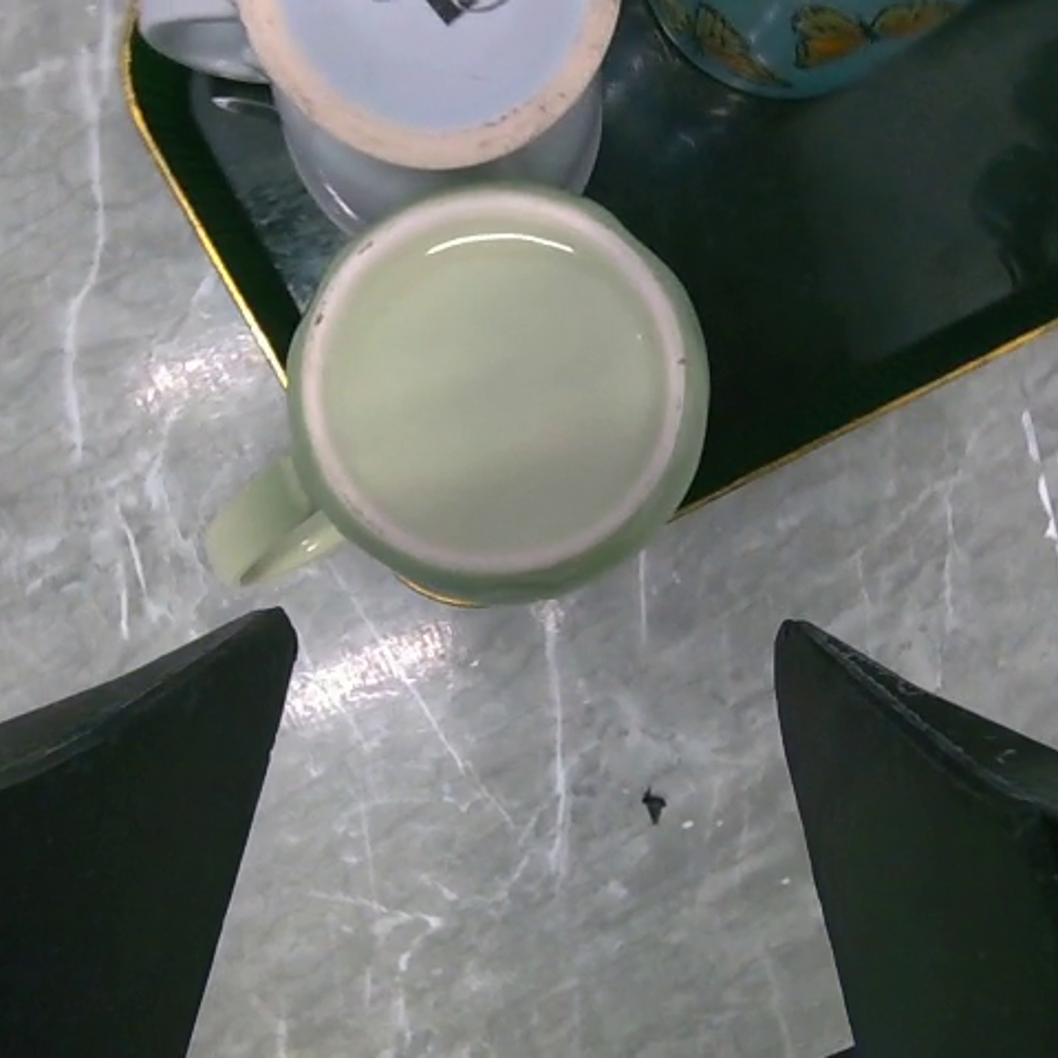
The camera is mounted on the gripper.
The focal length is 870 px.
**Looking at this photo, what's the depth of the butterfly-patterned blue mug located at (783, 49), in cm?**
20.7 centimeters.

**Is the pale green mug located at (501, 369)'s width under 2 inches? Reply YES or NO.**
NO.

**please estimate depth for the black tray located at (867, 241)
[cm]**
25.7 centimeters.

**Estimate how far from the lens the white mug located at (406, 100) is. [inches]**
5.9 inches.

